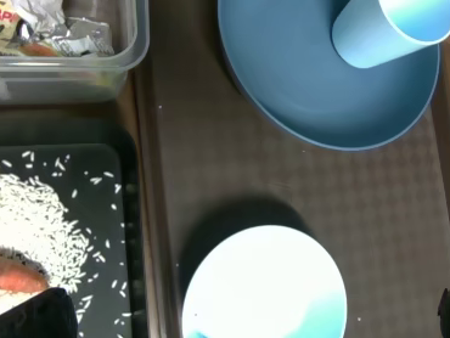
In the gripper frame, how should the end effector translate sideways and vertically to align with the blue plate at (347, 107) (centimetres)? right by 8.4 centimeters, down by 3.6 centimeters
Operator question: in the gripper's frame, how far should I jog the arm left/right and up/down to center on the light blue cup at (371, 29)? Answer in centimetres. right by 9.0 centimeters, up by 3.5 centimeters
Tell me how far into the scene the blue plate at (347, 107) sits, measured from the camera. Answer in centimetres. 36.0 centimeters
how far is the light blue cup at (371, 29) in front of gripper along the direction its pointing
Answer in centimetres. 24.9 centimeters
